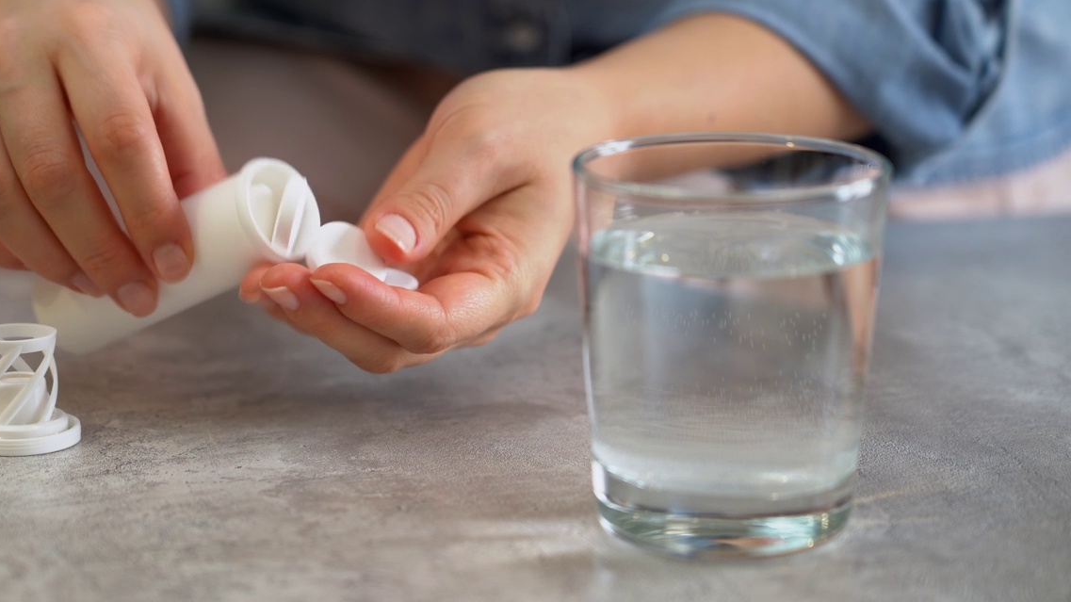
ok so the plastic bottle lid seen at x=17, y=396 and the glass of water seen at x=729, y=333, which one is further away from the camera in this shot
Answer:
the plastic bottle lid
Estimate the camera's range to the white pill bottle. In centimeters, please.
Answer:
49.9 centimeters
Could you tell me the width of the glass of water seen at x=729, y=333 (centimeters)?
Answer:
6.7 centimeters
how far away is the white effervescent tablet seen at x=344, y=249 from the camera in this shot
In centimeters, please.
Answer:
49.7 centimeters
Could you tell me the width of the white pill bottle (centimeters)?
Answer:
2.9 centimeters
